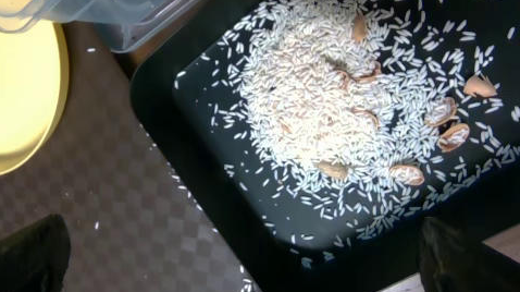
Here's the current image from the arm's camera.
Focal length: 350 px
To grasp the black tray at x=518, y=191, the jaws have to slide right.
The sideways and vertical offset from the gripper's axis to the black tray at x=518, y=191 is 14.9 centimetres to the right and 4.2 centimetres down.
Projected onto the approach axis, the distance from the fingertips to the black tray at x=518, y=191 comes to 8.3 centimetres.
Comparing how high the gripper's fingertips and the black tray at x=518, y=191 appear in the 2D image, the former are lower.
